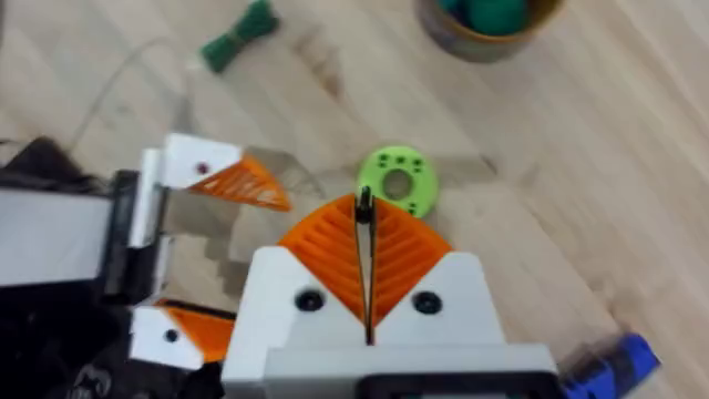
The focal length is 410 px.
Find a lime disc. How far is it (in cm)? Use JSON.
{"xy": [396, 181], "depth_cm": 47.4}
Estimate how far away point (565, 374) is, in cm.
49.0
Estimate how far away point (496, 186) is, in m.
0.48
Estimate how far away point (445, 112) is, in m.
0.47
